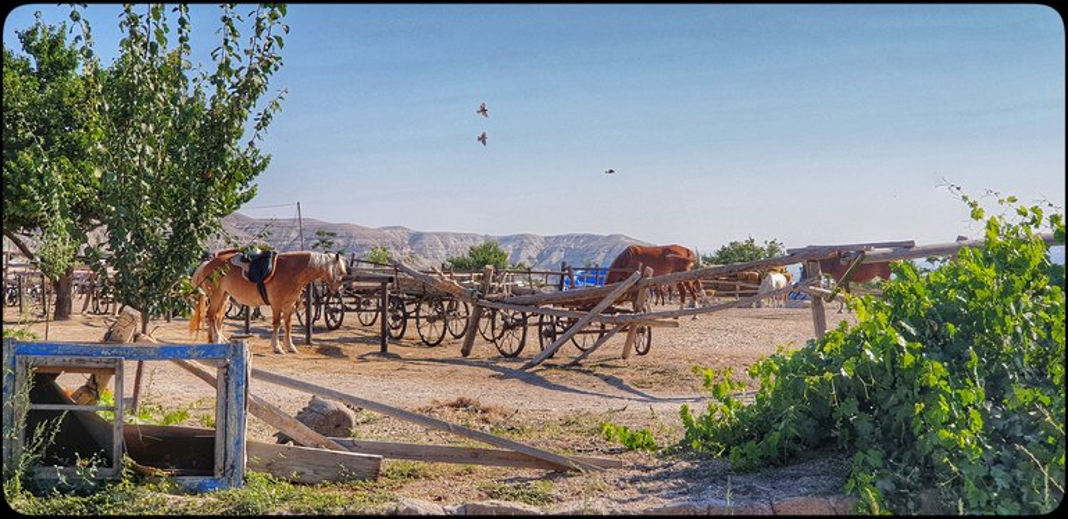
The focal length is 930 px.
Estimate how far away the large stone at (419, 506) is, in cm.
558.6
